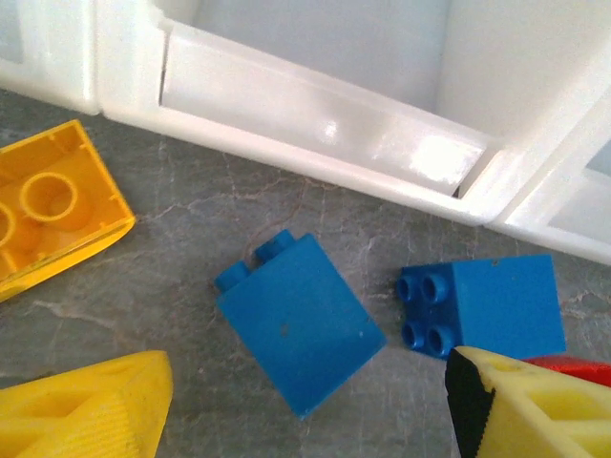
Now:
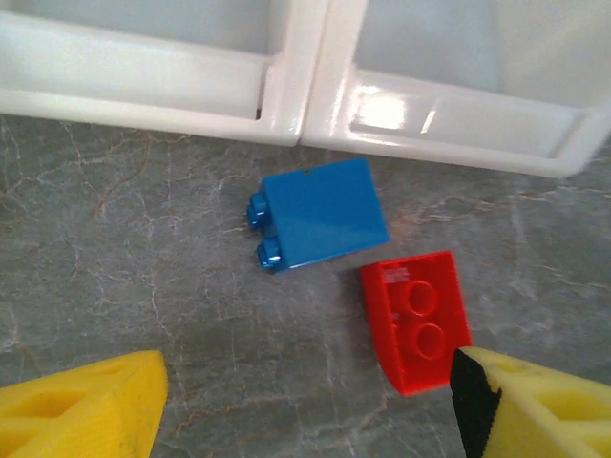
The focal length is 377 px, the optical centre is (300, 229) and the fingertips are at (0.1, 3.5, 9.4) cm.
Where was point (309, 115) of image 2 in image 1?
[513, 204]
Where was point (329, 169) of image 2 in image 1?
[517, 263]
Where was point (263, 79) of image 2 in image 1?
[484, 160]
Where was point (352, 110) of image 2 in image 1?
[560, 208]
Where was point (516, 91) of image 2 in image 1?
out of view
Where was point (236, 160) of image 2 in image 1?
[388, 220]
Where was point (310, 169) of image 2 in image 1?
[498, 260]
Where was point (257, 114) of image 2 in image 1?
[456, 191]
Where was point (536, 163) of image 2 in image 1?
out of view
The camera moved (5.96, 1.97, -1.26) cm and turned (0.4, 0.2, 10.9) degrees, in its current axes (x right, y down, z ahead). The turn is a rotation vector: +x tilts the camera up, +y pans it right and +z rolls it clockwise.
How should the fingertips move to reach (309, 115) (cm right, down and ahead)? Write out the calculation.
Same point in image 1: (513, 204)
Lens distortion: small
With the camera's turn undone = (513, 204) rotated by (-0.4, -0.2, -10.9) degrees = (503, 167)
Disparity in x = 503 − 309 = 194 px
Pixels from centre = 503 − 300 = 203 px
Depth = (focal length × move right − pixels from centre × move ahead) ÷ disparity = (377 × 5.96 − 203 × (-1.26)) ÷ 194 = (2246.92 − (-255.78)) ÷ 194 = 2502.7 ÷ 194 = 12.9 cm
Right of the camera = (x − centre x) × depth ÷ focal length = (309 − 300) × 12.9 ÷ 377 = 0.3 cm
Down from the camera = (y − centre y) × depth ÷ focal length = (115 − 229) × 12.9 ÷ 377 = -3.9 cm
Offset = (right, down, depth) − fingertips = (0.3, -3.9, 12.9) − (0.1, 3.5, 9.4) = (0.2, -7.4, 3.5) cm
If I closed now, would that point be between the fingertips? no
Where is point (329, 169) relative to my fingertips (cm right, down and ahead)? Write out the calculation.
Same point in image 1: (517, 263)
Lens distortion: small
With the camera's turn undone = (517, 263) rotated by (-0.4, -0.2, -10.9) degrees = (518, 224)
Disparity in x = 518 − 329 = 189 px
Pixels from centre = 518 − 300 = 218 px
Depth = (focal length × move right − pixels from centre × move ahead) ÷ disparity = (377 × 5.96 − 218 × (-1.26)) ÷ 189 = (2246.92 − (-274.68)) ÷ 189 = 2521.6 ÷ 189 = 13.3 cm
Right of the camera = (x − centre x) × depth ÷ focal length = (329 − 300) × 13.3 ÷ 377 = 1.0 cm
Down from the camera = (y − centre y) × depth ÷ focal length = (169 − 229) × 13.3 ÷ 377 = -2.1 cm
Offset = (right, down, depth) − fingertips = (1.0, -2.1, 13.3) − (0.1, 3.5, 9.4) = (0.9, -5.6, 3.9) cm
If I closed now, would that point be between the fingertips? no
